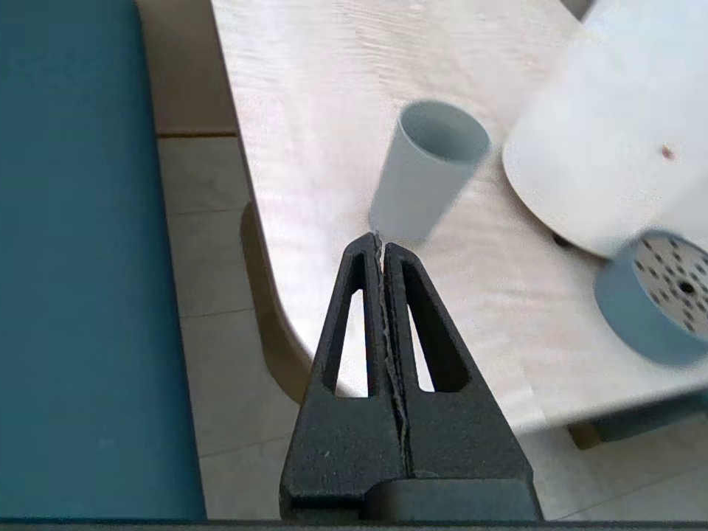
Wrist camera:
### What's the camera's distance to the table @ column 317, row 95? No need to be exact.
0.55 metres

### How far away from the viewer does the surface at column 248, row 487 sit? No need to be exact.
1.01 metres

### Find the depth of the cup @ column 424, row 173. No need to be exact.
0.37 metres

